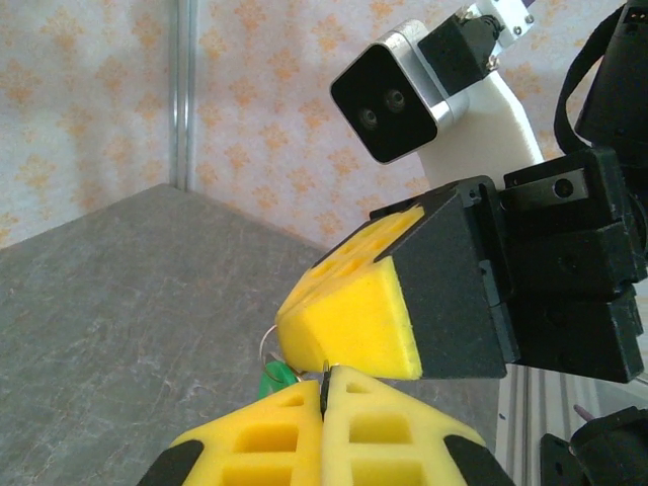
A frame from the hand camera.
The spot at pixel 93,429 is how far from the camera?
38.4 centimeters
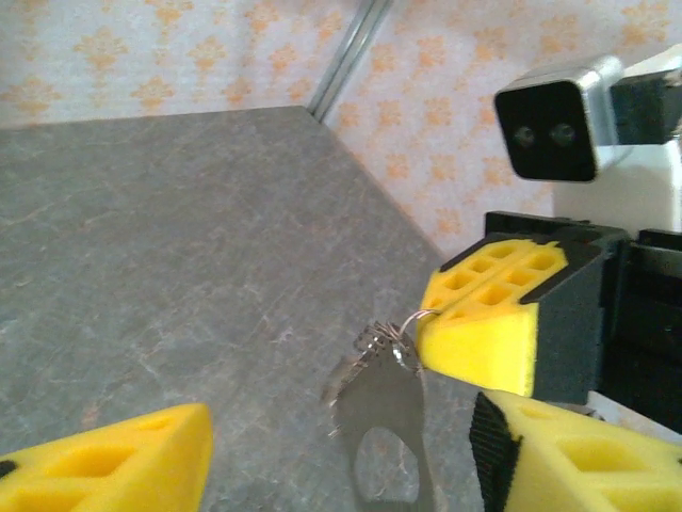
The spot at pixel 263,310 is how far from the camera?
48.6 centimeters
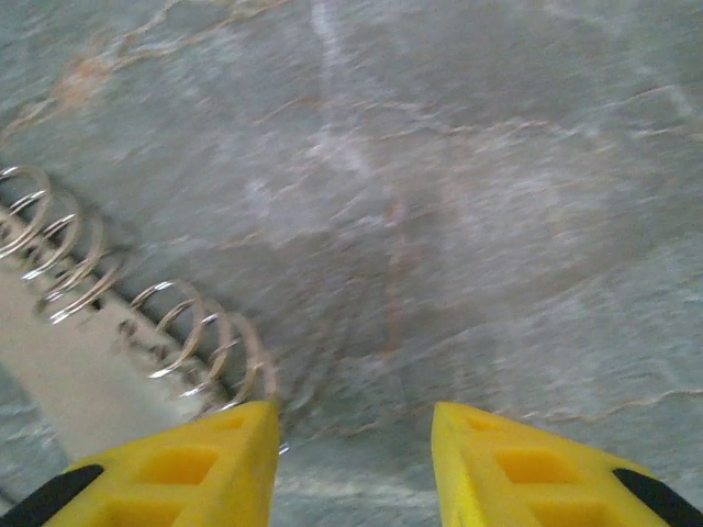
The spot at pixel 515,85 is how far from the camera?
10.1 centimeters
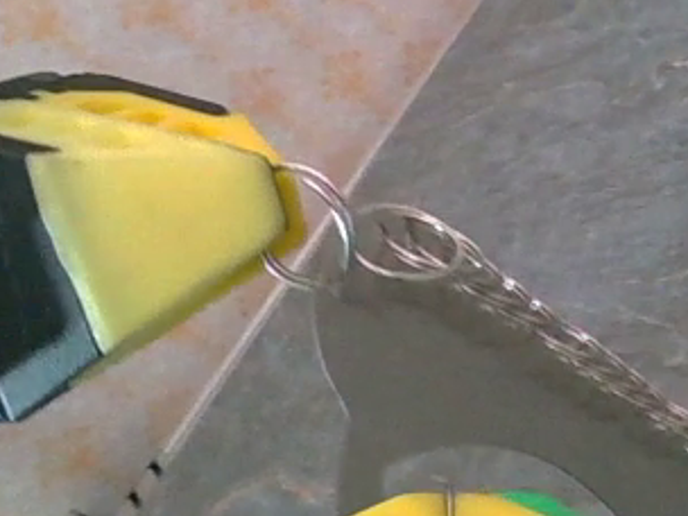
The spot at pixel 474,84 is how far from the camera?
73.4 centimeters
